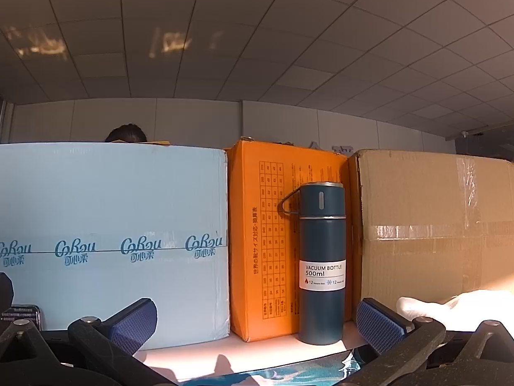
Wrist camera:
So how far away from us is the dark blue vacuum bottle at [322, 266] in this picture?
39 cm
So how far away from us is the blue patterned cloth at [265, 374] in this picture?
31 cm
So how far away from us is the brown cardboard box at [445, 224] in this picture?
43 cm
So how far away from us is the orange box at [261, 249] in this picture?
43 cm
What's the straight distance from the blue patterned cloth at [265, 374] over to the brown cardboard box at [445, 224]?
35 cm
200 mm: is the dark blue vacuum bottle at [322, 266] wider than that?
no
